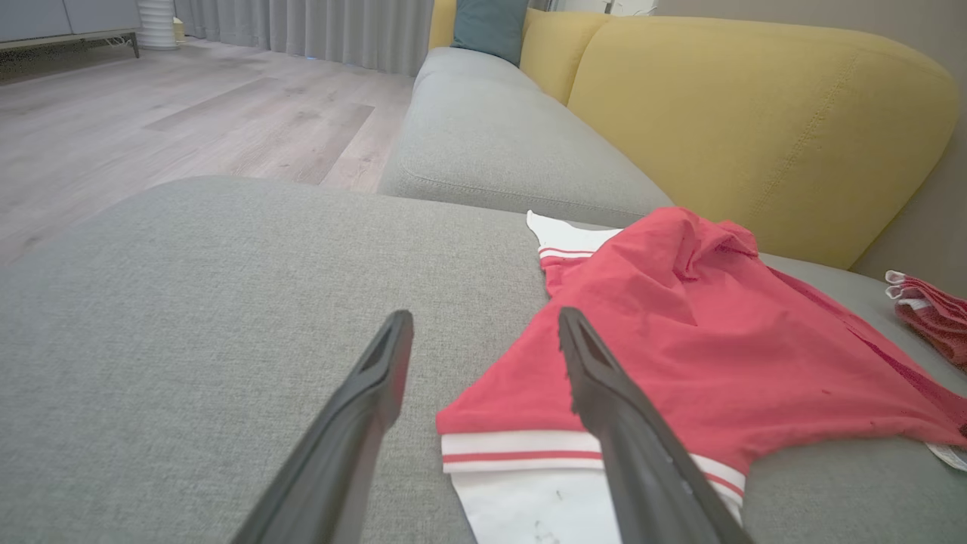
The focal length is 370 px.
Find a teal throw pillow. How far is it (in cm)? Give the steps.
Location: (488, 23)
Edge pixels: (454, 23), (521, 33)
Size in the image = √((521 - 454)² + (33 - 23)²) = 68 px
Physical size ≈ 43.4 cm
Distance from the camera = focal length · physical size / size in the image = 370 · 43.4 / 68 = 236.1 cm
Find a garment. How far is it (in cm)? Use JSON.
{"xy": [767, 372], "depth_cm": 26.3}
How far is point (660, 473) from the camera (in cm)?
6.0
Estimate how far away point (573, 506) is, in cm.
16.9
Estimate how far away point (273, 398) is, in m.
0.187
